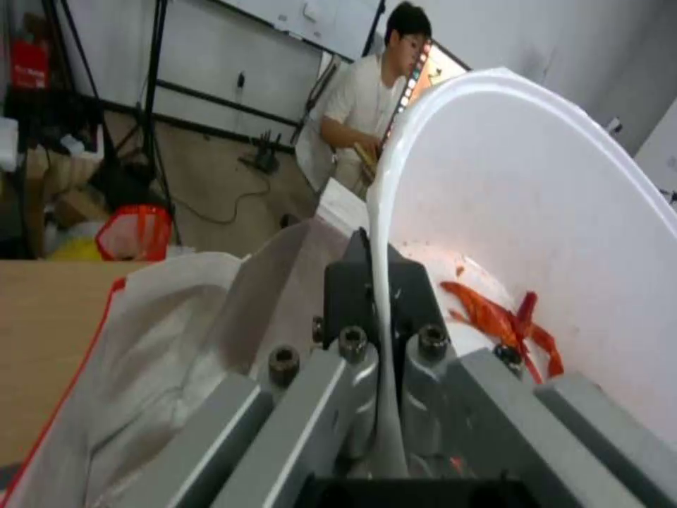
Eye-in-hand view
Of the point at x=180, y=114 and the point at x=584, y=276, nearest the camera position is the point at x=584, y=276.
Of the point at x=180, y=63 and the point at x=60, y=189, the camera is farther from the point at x=180, y=63.
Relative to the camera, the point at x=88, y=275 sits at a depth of 1.8 feet.
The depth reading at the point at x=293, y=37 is 9.0 feet.
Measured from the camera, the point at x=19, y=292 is 1.6 feet away.
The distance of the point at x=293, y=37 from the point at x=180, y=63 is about 2.9 feet.
